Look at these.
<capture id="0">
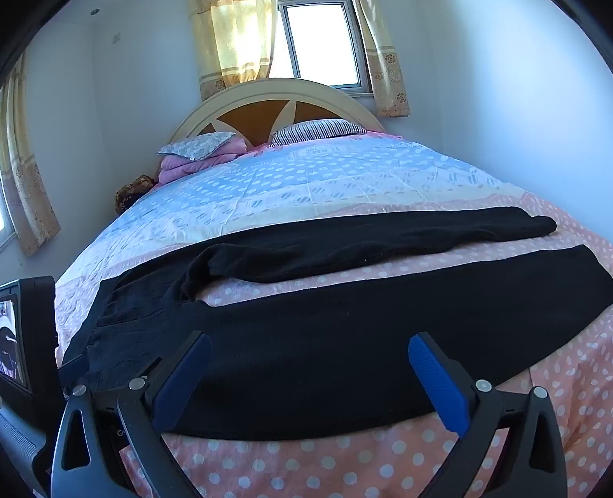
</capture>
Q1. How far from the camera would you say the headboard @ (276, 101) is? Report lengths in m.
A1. 1.539 m.

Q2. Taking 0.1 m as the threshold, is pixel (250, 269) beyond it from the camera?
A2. Yes.

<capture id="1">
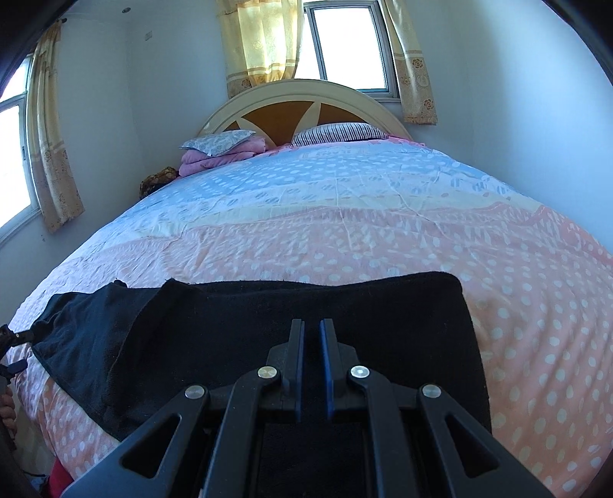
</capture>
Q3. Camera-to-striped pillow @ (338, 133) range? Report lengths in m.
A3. 1.311 m.

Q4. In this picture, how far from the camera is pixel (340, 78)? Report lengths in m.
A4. 1.445 m.

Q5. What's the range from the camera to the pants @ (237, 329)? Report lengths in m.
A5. 0.147 m.

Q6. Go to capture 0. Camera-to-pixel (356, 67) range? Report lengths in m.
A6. 1.536 m.

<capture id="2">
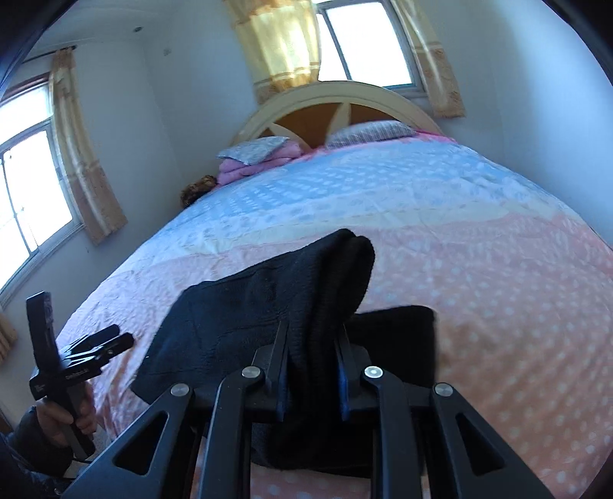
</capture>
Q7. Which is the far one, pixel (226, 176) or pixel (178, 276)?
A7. Pixel (226, 176).

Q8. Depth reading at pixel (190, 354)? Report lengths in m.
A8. 0.182 m.

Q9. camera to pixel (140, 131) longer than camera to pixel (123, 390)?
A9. Yes.

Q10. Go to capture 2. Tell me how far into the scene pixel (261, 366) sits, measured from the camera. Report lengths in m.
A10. 0.083 m.

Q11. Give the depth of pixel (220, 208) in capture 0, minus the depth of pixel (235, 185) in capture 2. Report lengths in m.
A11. -0.718 m.

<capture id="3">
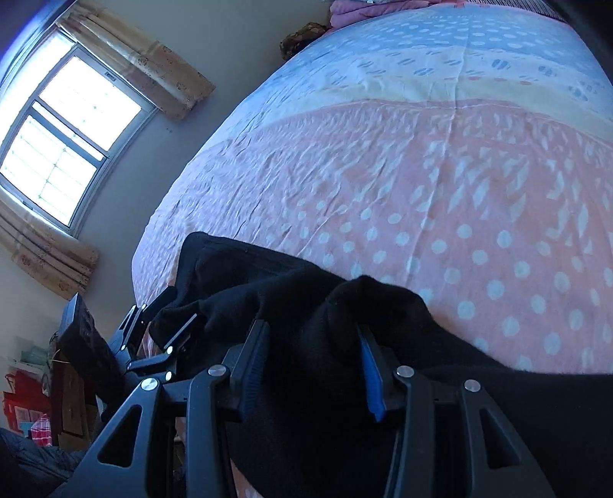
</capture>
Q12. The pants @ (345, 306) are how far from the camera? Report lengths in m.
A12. 0.115 m.

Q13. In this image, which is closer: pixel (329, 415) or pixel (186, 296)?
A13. Pixel (329, 415).

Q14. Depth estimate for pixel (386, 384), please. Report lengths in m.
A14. 0.071 m.

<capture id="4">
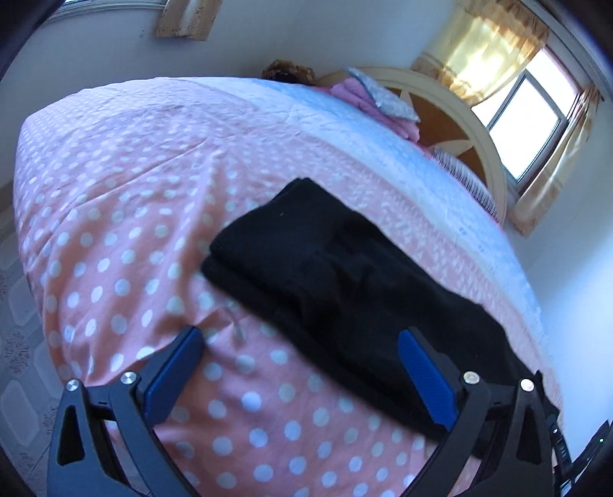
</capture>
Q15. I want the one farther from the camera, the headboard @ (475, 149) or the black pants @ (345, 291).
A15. The headboard.

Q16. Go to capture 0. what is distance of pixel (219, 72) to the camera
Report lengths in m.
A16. 1.378 m.

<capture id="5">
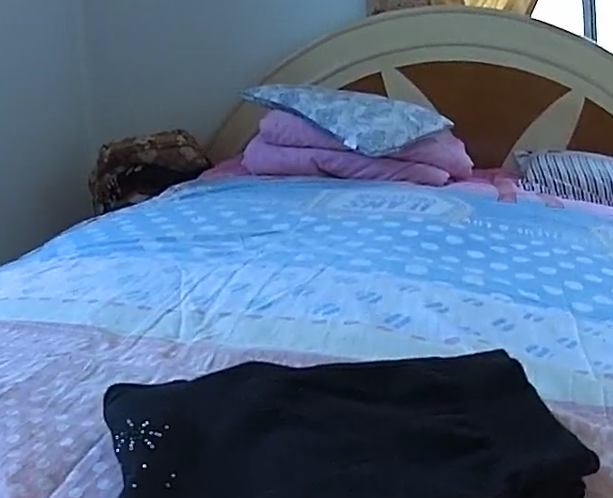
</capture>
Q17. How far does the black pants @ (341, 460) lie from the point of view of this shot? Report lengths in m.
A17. 0.308 m.

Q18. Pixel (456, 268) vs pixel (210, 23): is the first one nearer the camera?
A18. Yes.

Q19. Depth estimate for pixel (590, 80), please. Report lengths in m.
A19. 1.663 m.

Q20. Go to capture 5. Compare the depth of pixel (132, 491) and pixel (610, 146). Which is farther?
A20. Pixel (610, 146).

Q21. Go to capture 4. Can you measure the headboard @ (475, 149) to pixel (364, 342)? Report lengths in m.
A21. 1.891 m.

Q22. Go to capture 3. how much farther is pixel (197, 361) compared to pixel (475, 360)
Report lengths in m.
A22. 0.096 m.

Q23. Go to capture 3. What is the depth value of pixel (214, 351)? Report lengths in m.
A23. 0.171 m.

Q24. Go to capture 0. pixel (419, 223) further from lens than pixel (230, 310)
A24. Yes.

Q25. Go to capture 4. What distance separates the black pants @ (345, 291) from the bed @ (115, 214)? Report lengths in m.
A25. 0.161 m.

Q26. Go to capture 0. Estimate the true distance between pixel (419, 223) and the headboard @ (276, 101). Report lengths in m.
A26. 1.658 m.

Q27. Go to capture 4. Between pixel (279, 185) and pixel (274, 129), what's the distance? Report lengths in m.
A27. 0.167 m.

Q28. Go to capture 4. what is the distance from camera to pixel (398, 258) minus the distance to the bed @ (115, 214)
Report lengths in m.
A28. 0.072 m.

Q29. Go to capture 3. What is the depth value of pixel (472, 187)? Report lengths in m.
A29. 0.119 m.

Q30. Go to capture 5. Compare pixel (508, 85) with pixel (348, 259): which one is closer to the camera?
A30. Pixel (348, 259).

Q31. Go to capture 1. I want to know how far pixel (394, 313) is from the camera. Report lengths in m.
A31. 0.136 m.

